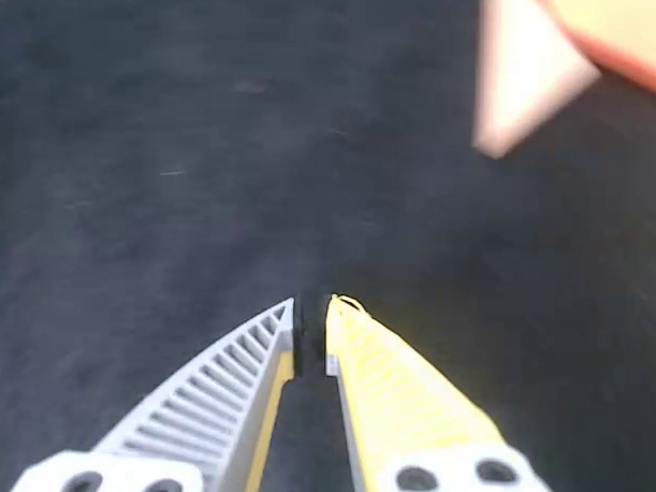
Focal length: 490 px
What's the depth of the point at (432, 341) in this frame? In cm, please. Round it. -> About 14 centimetres.
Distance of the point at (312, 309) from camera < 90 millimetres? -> No.
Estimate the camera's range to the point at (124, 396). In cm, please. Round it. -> About 14 centimetres.
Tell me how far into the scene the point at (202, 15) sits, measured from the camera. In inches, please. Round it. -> About 5 inches.
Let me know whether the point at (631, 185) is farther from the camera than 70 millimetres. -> Yes.
